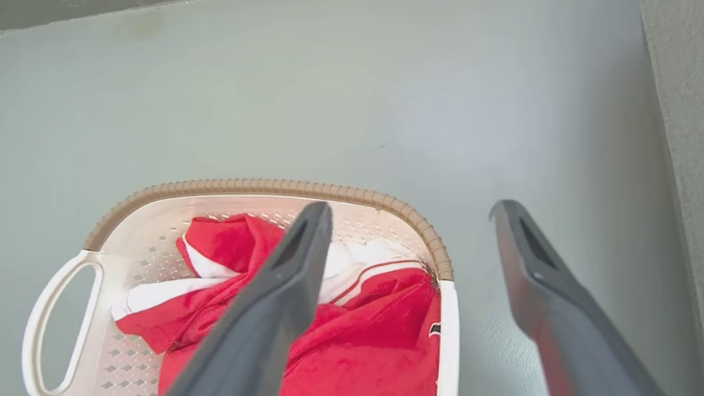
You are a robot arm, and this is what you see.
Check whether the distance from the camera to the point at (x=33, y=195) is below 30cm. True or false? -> False.
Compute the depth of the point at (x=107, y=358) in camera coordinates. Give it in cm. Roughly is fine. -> 35cm from the camera.
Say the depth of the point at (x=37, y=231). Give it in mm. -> 550mm, roughly.
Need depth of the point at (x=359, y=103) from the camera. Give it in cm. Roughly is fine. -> Maybe 47cm.
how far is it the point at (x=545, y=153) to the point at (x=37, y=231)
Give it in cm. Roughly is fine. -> Straight line: 61cm.
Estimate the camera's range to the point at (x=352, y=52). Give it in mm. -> Depth: 493mm.
